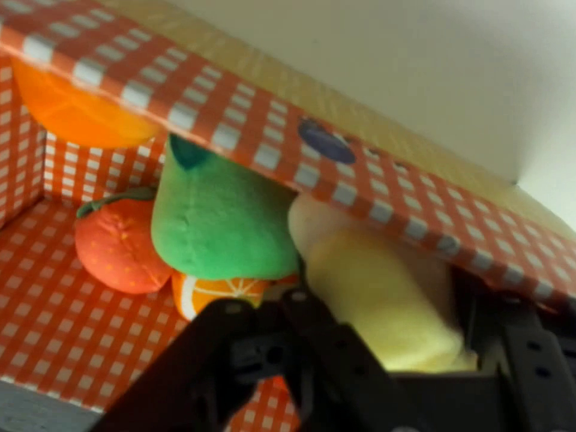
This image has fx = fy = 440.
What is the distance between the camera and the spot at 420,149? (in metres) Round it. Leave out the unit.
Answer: 0.17
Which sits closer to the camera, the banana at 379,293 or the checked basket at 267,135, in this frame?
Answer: checked basket
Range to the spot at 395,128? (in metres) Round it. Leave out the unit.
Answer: 0.18
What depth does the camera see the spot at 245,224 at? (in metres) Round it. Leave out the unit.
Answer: 0.17
